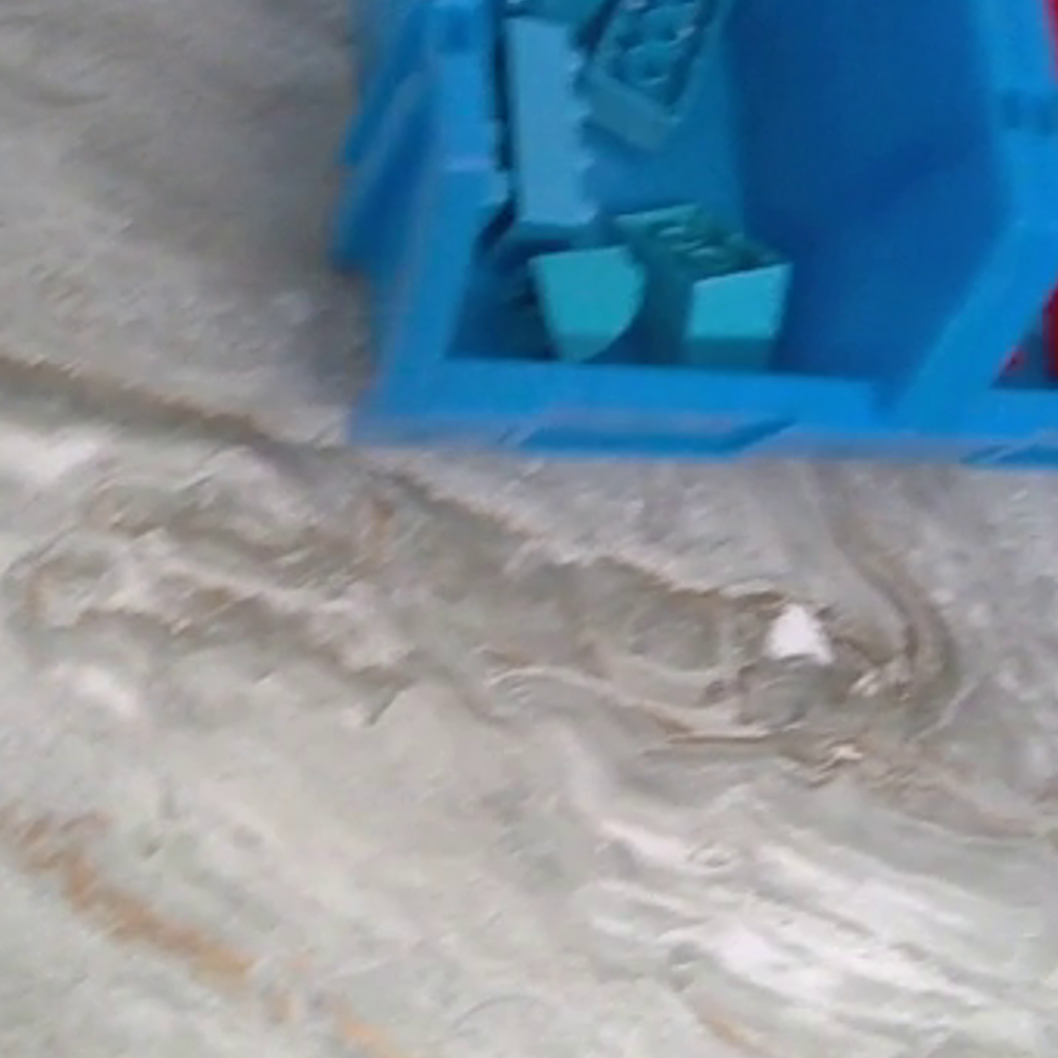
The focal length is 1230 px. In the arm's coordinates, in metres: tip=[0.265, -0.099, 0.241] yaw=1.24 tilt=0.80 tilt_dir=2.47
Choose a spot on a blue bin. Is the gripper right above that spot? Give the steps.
Blue bin: pixel (695, 412)
Spot straight below the gripper: (176, 869)
Offset right in the image ≈ 0.115 m
Offset up in the image ≈ 0.110 m
Image right, in the arm's axes = (cos(yaw), sin(yaw)) = (cos(1.24), sin(1.24)) = (0.325, 0.946)
Image up, in the arm's axes = (-sin(yaw), cos(yaw)) = (-0.946, 0.325)
Move = offset right * image right + offset up * image up = 0.115 * (0.325, 0.946) + 0.110 * (-0.946, 0.325) = (-0.067, 0.145) m
New position = tip + move = (0.265, -0.099) + (-0.067, 0.145) = (0.198, 0.046) m
Length of the move = sqrt((-0.067)^2 + 0.145^2) = 0.160 m
Lined up (within 0.02 m)? 0.160 >= 0.02, so no
